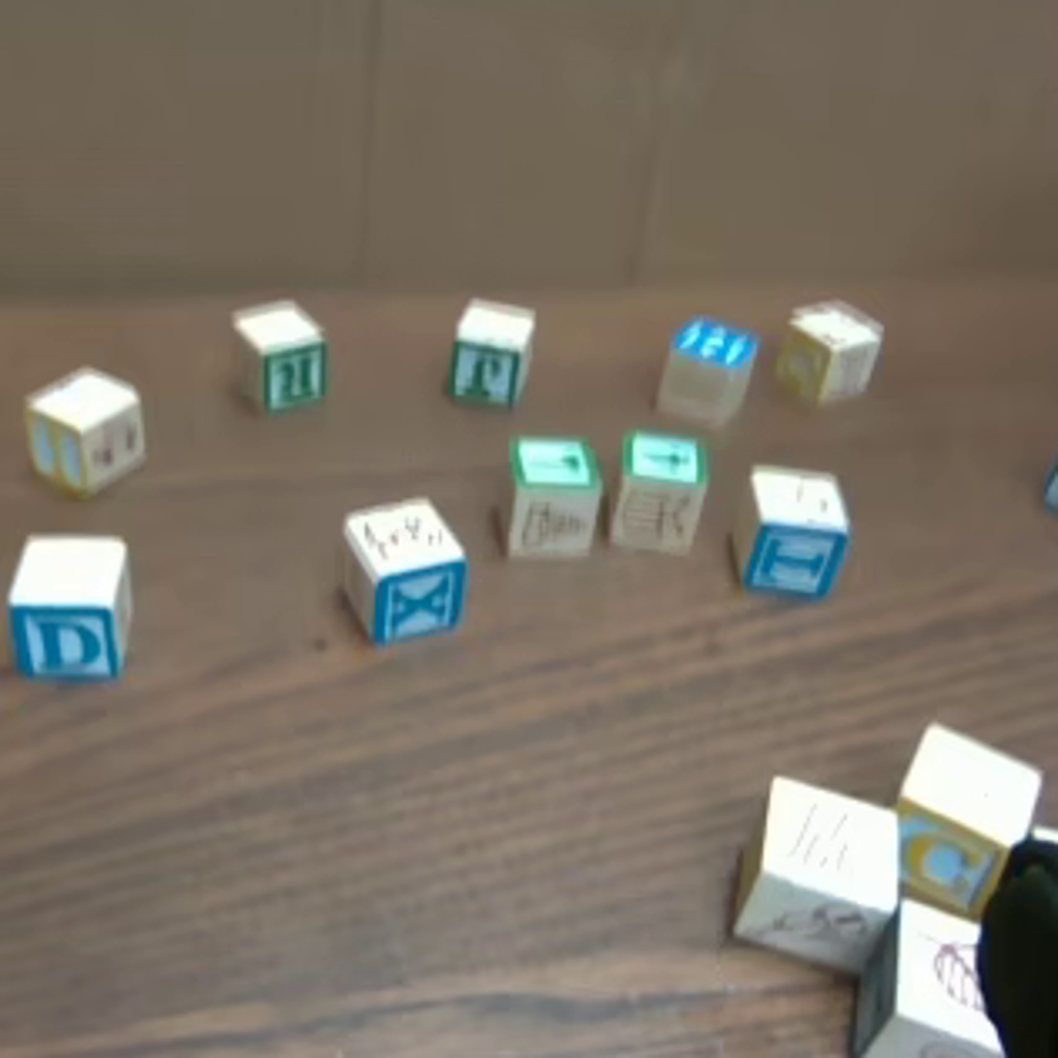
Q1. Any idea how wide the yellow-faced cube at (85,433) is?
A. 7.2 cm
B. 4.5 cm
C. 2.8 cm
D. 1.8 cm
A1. B.

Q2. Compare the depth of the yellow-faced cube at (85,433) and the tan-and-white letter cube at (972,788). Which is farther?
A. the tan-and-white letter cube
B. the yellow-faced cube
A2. B.

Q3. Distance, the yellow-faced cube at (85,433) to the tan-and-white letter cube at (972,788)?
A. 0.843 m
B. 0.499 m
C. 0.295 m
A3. C.

